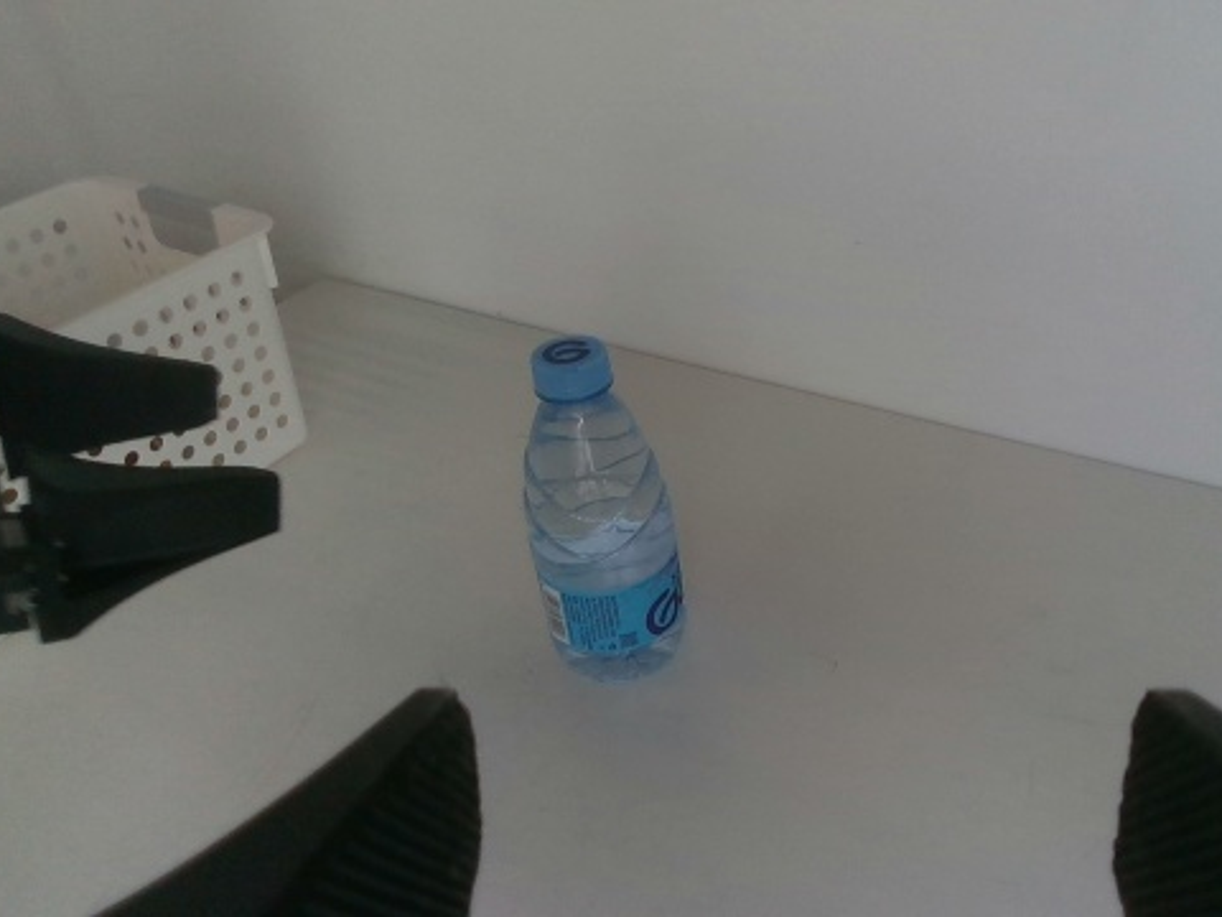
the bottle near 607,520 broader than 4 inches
no

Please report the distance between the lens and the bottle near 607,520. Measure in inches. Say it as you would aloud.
nineteen inches

